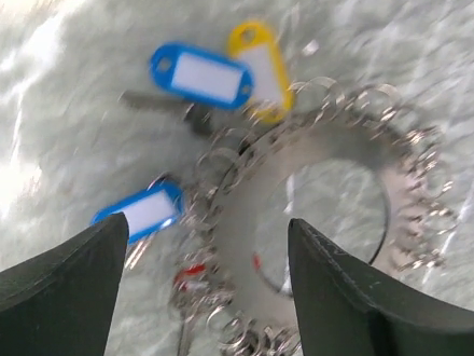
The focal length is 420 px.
To line the gripper up with the blue-tagged key @ (x=198, y=74), it needs to move 0.6 cm to the left.
The sideways correction needed to align the end effector with the yellow-tagged key @ (x=253, y=46) is 1.9 cm to the right.
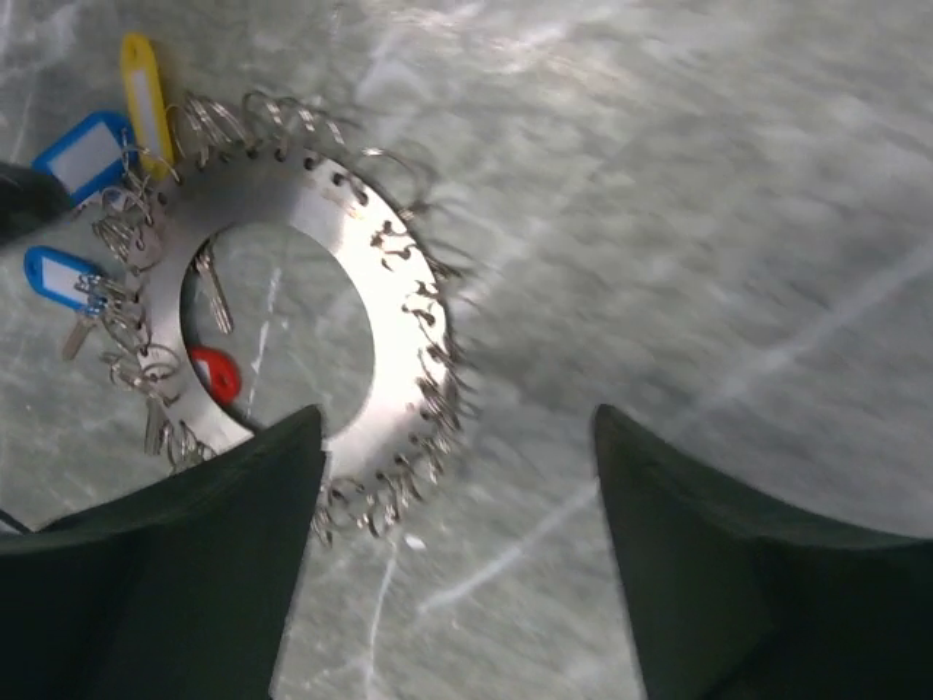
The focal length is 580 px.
To line the gripper up with the blue tag @ (x=82, y=159), it needs to move 14.9 cm to the left.
The sideways correction needed to align the end effector with the yellow tag @ (x=137, y=59) is 11.4 cm to the left.
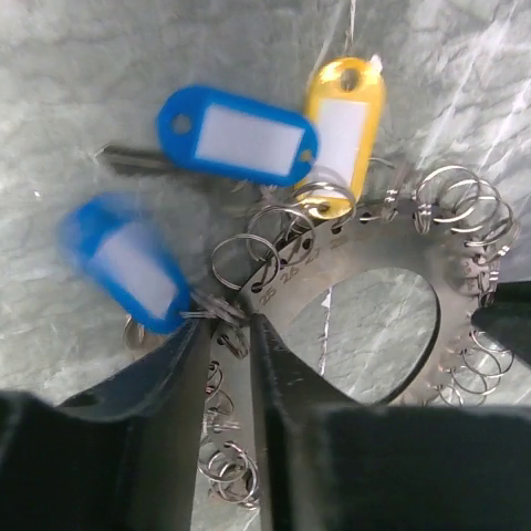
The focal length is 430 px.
To line the gripper up with the yellow-tagged key @ (x=347, y=91), it needs to move 3.5 cm to the right.
